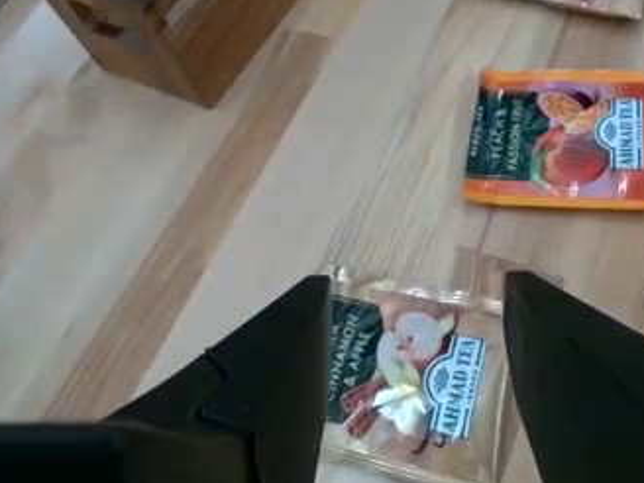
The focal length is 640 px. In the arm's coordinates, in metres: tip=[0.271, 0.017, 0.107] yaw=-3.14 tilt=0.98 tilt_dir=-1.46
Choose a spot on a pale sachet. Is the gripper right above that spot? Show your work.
Pale sachet: pixel (411, 389)
Going straight down, the gripper lands at: (453, 458)
Error right in the picture ≈ -0.012 m
Error up in the picture ≈ 0.021 m
Picture right, in the arm's axes = (cos(yaw), sin(yaw)) = (cos(-3.14), sin(-3.14)) = (-1.000, -0.002)
Picture up, in the arm's axes = (-sin(yaw), cos(yaw)) = (0.002, -1.000)
Move = error right × picture right + error up × picture up = -0.012 × (-1.000, -0.002) + 0.021 × (0.002, -1.000) = (0.012, -0.021) m
Target = tip + move = (0.271, 0.017) + (0.012, -0.021) = (0.283, -0.004) m
Length of the move = √(0.012² + (-0.021)²) = 0.024 m
Lined up (within 0.02 m)? 0.024 ≥ 0.02, so no
